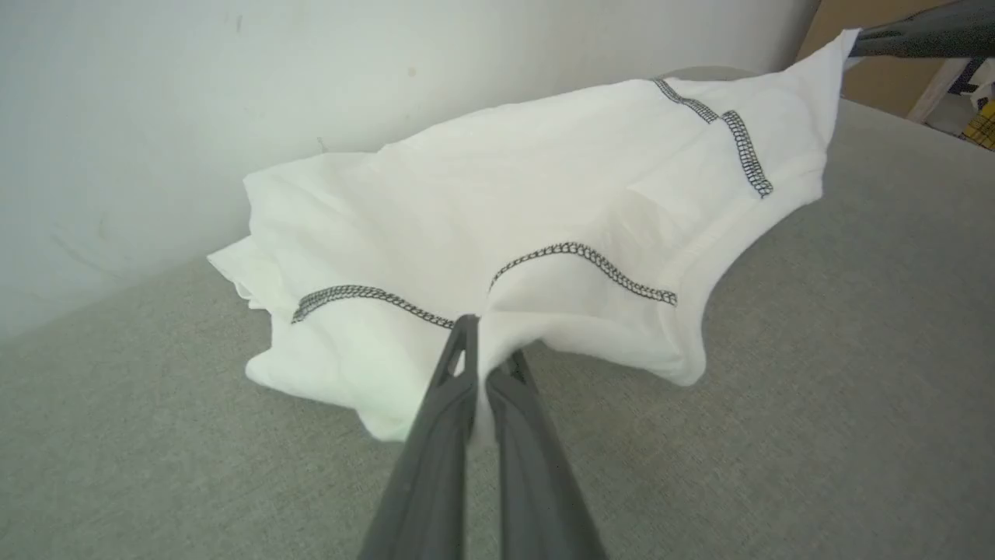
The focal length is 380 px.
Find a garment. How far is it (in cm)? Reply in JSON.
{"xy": [557, 216], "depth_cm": 25.5}
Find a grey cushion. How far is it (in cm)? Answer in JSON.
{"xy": [817, 457], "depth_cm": 15.7}
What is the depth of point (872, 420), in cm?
16.6
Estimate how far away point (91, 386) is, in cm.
21.3
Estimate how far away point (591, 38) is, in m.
0.545
